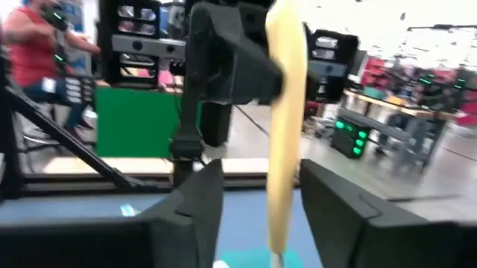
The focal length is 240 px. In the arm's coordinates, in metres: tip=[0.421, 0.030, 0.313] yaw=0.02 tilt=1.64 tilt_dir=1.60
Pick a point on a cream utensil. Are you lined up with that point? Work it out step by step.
Cream utensil: at (287, 126)
Spot straight below the gripper: (260, 173)
Gap right in the image: about 0.008 m
Gap up in the image: about 0.000 m
Image right, in the arm's axes = (cos(yaw), sin(yaw)) = (cos(0.02), sin(0.02)) = (1.000, 0.020)
Image up, in the arm's axes = (-sin(yaw), cos(yaw)) = (-0.020, 1.000)
Move = gap right * image right + gap up * image up = 0.008 * (1.000, 0.020) + 0.000 * (-0.020, 1.000) = (0.008, 0.000) m
Target = tip + move = (0.421, 0.030) + (0.008, 0.000) = (0.429, 0.030) m
Length of the move = sqrt(0.008^2 + 0.000^2) = 0.008 m
Lined up (within 0.02 m)? 0.008 < 0.02, so yes
